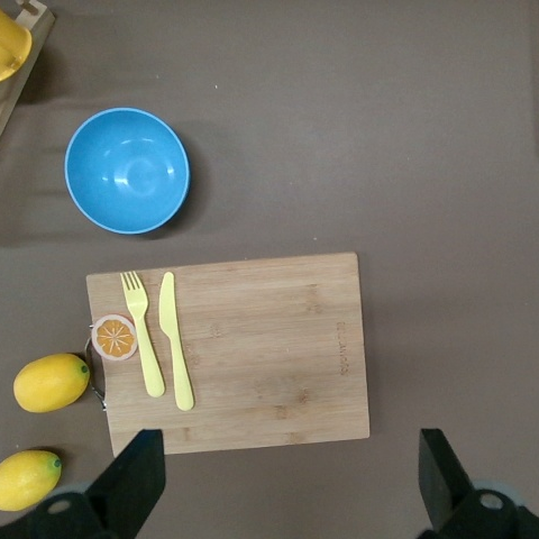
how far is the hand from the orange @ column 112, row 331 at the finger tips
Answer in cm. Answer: 43.9 centimetres
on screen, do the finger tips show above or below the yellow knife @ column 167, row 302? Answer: below
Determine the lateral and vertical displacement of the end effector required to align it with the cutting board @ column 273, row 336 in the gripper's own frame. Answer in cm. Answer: left by 4.8 centimetres, down by 4.6 centimetres
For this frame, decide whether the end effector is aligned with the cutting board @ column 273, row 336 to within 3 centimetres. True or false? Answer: false
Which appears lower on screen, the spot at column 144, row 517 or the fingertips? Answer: the spot at column 144, row 517
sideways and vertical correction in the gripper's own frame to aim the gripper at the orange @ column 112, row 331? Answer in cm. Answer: left by 24.4 centimetres, down by 4.0 centimetres
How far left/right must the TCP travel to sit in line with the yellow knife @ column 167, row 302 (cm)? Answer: left by 17.5 centimetres
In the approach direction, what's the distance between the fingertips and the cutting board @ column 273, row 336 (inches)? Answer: 14.5 inches
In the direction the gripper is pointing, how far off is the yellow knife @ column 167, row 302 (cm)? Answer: 36.4 centimetres
